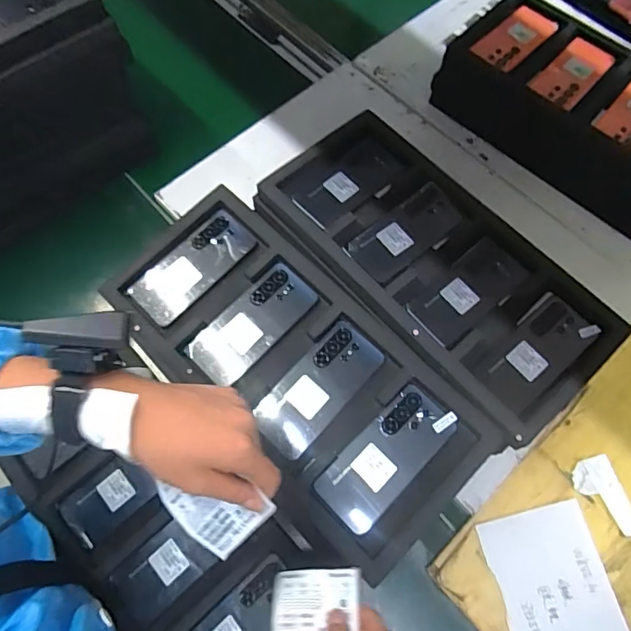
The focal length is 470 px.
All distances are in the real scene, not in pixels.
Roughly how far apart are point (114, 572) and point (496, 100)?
899 mm

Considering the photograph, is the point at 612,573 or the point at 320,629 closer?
the point at 320,629

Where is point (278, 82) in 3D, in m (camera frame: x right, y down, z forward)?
(-0.075, -0.477, 0.967)

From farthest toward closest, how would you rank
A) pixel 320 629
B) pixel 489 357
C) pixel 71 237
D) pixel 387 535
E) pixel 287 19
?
pixel 287 19 > pixel 71 237 > pixel 489 357 > pixel 387 535 > pixel 320 629

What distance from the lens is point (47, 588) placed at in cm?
42.6

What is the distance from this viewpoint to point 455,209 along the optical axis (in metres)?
0.669

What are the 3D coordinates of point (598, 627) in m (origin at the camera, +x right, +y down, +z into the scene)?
(0.348, 0.384, 0.581)

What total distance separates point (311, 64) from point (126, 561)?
3.025 ft

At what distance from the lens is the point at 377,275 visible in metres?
0.626

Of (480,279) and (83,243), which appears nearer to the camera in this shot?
(480,279)

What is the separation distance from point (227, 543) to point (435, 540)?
0.335 m

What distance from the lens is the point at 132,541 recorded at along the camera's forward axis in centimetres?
59.7

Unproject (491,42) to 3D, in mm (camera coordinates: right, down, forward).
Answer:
(296, -459, 794)

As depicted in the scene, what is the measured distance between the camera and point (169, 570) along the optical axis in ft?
1.923

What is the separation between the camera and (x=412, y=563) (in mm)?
620

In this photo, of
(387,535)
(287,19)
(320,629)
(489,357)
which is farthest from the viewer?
(287,19)

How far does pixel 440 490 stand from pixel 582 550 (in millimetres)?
252

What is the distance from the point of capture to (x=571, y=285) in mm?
626

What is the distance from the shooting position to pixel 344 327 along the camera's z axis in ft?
1.931

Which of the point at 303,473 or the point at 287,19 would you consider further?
the point at 287,19

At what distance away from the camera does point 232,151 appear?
0.846 metres

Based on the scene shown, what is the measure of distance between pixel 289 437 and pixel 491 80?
2.204 ft

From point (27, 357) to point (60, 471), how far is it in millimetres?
328
